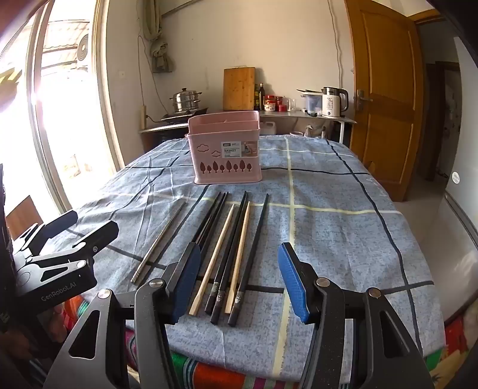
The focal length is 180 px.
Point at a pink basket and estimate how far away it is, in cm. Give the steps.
Pixel: (223, 141)
Endpoints: (190, 149), (258, 146)
Apparent span = sqrt((258 - 190)^2 + (149 - 146)^2) = 68 px
Actual span ≈ 13.7 cm
Depth = focal length * actual span / apparent span = 180 * 13.7 / 68 = 36.3 cm
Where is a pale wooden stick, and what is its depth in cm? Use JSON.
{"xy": [196, 303], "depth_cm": 16.8}
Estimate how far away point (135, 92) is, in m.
1.279
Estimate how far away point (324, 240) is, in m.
0.229
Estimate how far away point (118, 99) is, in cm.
113.9
